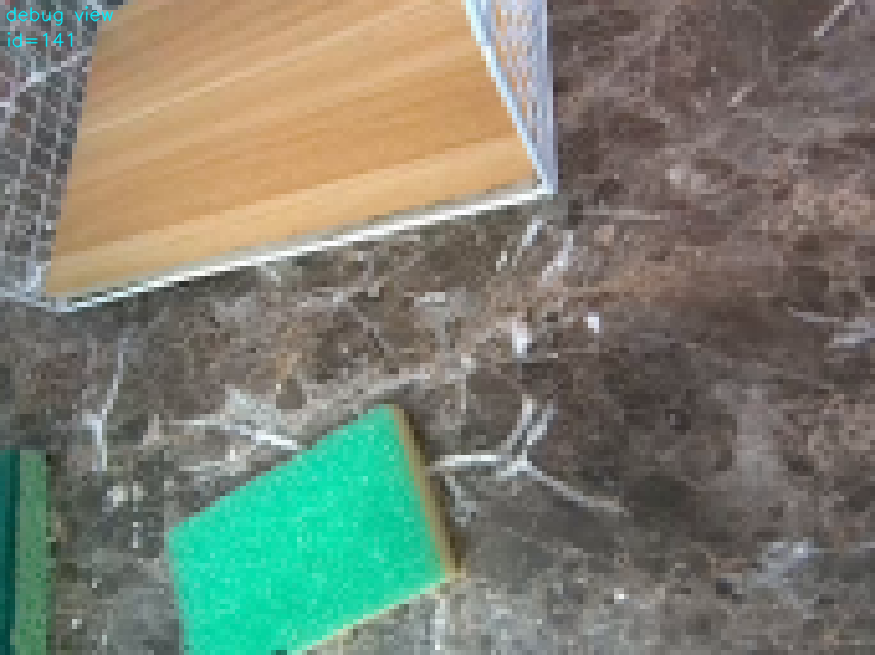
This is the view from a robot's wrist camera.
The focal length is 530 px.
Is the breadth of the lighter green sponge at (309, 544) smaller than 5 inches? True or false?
True.
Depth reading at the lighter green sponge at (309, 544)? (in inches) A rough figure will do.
Approximately 8 inches.
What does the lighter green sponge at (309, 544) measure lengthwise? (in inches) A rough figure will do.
Approximately 5 inches.
